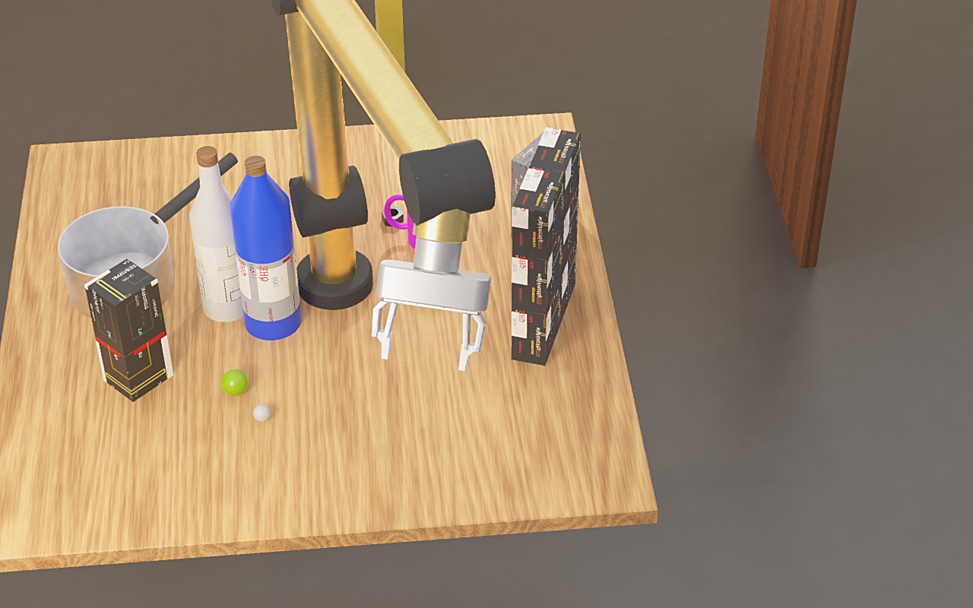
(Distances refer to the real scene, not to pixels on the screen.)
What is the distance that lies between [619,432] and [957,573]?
1048 mm

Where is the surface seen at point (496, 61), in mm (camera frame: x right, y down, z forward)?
(26, -614, 4628)

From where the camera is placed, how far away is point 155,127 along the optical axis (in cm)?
442.8

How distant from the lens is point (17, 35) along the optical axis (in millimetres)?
4726

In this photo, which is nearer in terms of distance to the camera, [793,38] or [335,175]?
[335,175]

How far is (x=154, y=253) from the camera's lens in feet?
9.63

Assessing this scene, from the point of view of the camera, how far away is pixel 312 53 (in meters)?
2.58

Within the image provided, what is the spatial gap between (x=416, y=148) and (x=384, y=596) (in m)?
1.28

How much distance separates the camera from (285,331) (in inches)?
110.24

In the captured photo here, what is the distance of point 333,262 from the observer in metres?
2.82

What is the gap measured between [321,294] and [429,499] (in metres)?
0.43

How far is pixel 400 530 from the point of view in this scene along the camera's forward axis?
2.52m

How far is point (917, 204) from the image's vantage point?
419.3 centimetres

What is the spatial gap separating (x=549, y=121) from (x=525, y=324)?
0.62m

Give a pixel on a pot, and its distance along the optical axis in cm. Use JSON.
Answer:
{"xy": [122, 241], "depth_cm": 293.8}

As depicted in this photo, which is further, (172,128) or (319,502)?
(172,128)

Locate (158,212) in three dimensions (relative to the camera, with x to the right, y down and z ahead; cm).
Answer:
(-51.7, -14.4, 288.4)

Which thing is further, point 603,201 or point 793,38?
point 603,201
